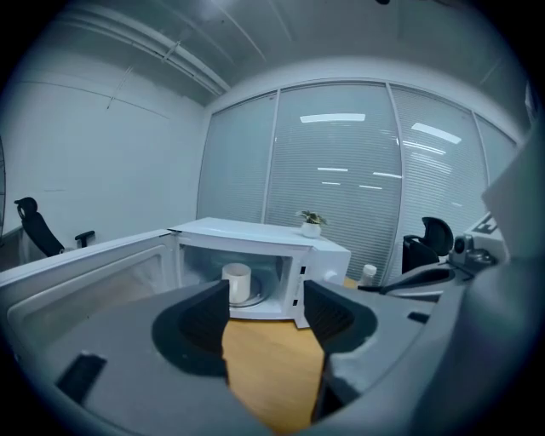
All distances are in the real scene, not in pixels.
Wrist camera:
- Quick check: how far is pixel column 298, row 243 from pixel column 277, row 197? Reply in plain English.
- The straight-line distance between pixel column 298, row 243 and pixel column 277, row 197 is 0.878m.
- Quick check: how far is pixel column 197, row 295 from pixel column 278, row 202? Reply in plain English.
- The straight-line distance between pixel column 197, row 295 and pixel column 278, row 202 is 1.096m.
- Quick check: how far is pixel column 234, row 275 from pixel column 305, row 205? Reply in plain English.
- The straight-line distance between pixel column 234, row 275 and pixel column 305, row 205 is 0.843m.
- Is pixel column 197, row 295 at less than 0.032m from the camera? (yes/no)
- no
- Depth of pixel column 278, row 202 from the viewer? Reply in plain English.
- Pixel column 278, row 202 appears at a camera distance of 1.138m.
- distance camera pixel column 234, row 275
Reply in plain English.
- The picture puts pixel column 234, row 275 at a depth of 0.315m.
